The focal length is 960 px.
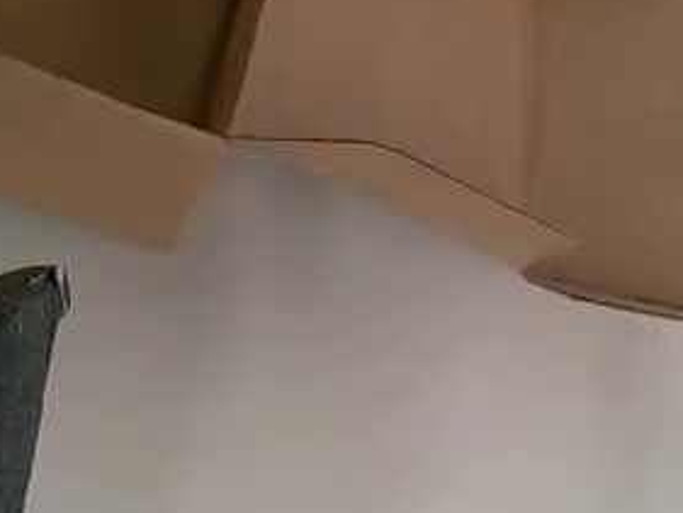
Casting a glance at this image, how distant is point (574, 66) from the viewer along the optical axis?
311 millimetres

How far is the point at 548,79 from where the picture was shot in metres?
0.310

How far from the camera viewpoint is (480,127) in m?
0.284

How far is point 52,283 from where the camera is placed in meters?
0.098

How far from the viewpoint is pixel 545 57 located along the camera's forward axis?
314 mm
